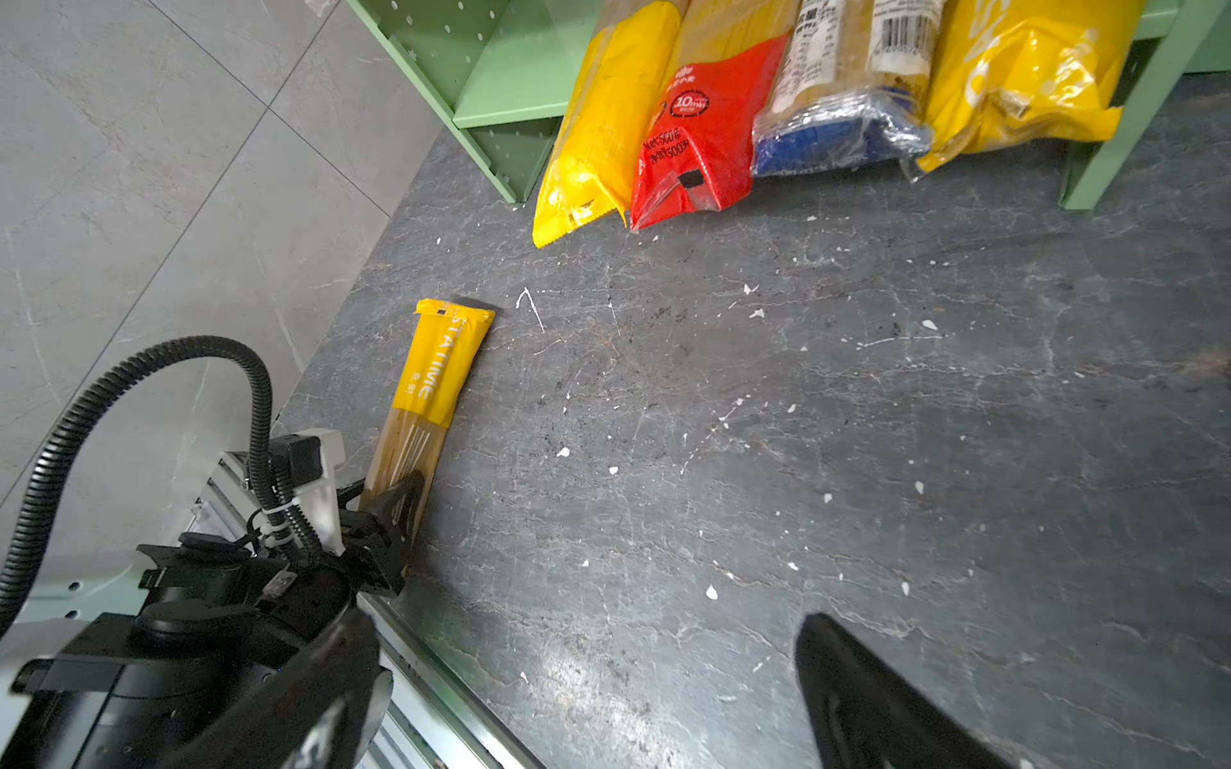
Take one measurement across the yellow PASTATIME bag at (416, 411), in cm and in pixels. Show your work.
Actual size ≈ 6.0 cm
Edges: (393, 403), (450, 424)
Apparent size = √((450 - 393)² + (424 - 403)²) = 61 px
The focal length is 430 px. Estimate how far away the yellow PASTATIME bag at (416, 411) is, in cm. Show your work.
Depth = focal length × actual size / apparent size = 430 × 6.0 / 61 = 42.3 cm
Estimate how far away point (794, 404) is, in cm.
31.3
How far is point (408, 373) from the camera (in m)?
0.456
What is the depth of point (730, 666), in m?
0.274
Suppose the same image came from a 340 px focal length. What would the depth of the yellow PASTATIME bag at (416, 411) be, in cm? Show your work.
Depth = focal length × actual size / apparent size = 340 × 6.0 / 61 = 33.4 cm
